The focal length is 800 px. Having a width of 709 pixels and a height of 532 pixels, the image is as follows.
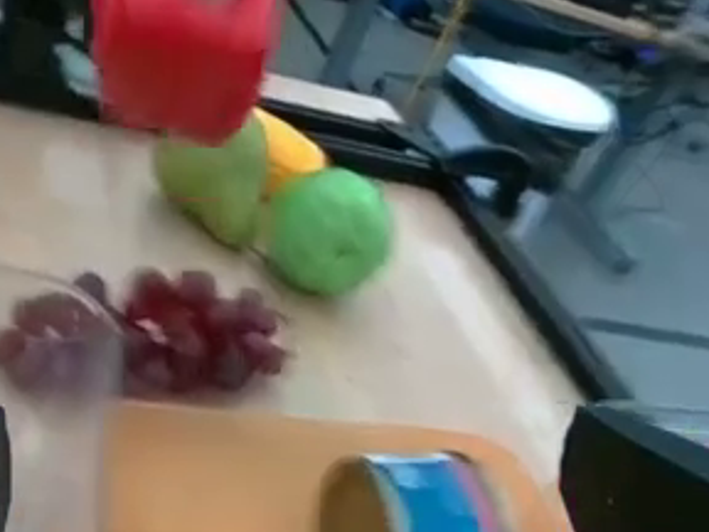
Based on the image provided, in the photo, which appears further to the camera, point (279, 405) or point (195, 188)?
point (195, 188)

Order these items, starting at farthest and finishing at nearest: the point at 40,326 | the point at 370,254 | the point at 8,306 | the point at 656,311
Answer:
the point at 656,311, the point at 370,254, the point at 8,306, the point at 40,326

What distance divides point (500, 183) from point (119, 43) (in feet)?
1.735

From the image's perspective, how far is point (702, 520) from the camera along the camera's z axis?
8.5 centimetres

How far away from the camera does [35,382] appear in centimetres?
35.0

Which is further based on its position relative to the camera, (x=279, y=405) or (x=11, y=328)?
(x=279, y=405)

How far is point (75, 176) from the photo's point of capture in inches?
20.02

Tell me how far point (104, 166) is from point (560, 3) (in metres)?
2.102

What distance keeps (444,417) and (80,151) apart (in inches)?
11.77

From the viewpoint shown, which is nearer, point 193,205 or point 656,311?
point 193,205

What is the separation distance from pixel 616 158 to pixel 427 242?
104.95 inches

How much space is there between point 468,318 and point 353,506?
0.278 meters

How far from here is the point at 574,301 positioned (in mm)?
2688

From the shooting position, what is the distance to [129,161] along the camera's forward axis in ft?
1.810

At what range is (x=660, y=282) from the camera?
3080 mm

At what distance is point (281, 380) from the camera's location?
0.430 m

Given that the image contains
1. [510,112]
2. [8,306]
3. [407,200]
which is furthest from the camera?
[510,112]

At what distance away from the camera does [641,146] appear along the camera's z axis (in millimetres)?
3138

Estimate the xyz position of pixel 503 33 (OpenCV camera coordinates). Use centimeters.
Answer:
(51.7, -84.1, 306.8)

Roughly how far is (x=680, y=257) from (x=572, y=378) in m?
3.002

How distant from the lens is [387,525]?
0.908ft

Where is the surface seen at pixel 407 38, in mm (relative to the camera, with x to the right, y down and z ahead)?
(219, -1039, 3792)

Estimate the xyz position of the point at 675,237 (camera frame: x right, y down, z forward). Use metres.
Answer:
(1.264, -0.108, 3.501)
